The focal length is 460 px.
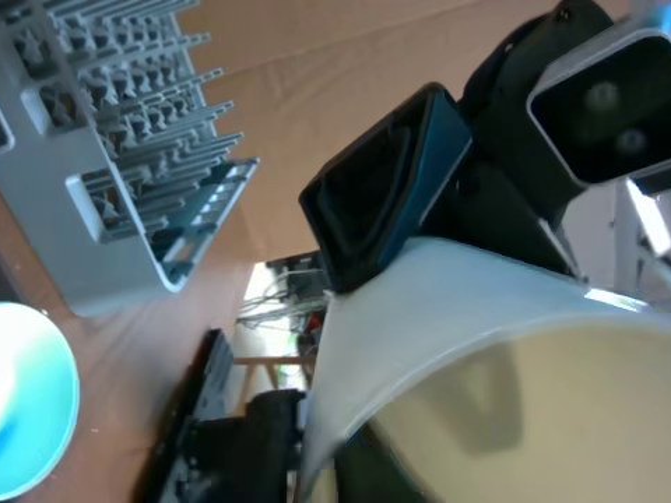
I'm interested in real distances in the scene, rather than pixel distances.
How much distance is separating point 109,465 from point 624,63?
48.6 cm

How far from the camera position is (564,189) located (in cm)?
17.5

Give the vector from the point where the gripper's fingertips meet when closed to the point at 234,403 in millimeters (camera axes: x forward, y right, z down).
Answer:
(595, -149, 200)

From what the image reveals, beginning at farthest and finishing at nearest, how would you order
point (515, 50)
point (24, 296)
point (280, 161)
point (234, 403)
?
point (280, 161) → point (234, 403) → point (24, 296) → point (515, 50)

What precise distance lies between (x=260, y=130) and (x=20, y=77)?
1.913 ft

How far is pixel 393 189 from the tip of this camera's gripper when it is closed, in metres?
0.07

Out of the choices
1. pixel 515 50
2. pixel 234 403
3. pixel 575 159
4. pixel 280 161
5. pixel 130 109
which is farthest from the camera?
pixel 280 161

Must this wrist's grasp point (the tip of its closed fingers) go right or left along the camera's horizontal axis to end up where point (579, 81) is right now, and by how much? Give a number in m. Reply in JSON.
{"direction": "right", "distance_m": 0.084}

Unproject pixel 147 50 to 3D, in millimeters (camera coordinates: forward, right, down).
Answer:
(621, -266, -284)

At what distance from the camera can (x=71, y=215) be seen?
1.198 feet

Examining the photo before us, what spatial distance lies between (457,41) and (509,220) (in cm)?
75.9

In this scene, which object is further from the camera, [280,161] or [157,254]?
[280,161]

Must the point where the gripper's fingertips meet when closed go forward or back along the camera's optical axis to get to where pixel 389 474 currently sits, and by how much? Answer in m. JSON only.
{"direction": "back", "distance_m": 0.032}

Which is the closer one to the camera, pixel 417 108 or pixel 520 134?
pixel 417 108

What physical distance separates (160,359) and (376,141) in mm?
475

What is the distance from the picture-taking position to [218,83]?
847 millimetres

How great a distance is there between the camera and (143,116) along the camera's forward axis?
58.6cm

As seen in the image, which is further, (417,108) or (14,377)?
(14,377)

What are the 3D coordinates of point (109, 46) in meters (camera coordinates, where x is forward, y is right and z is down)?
(0.520, -0.269, -0.244)

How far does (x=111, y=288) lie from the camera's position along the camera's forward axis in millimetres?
397

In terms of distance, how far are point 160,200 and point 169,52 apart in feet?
0.96

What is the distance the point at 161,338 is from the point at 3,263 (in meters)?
0.24

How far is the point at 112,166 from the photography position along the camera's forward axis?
1.155 feet

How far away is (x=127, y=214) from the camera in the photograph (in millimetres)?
368

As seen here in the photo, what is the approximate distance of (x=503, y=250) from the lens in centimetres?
17.9

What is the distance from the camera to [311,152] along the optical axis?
2.991ft

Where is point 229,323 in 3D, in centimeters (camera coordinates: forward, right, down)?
(78.5, -18.6, 12.6)
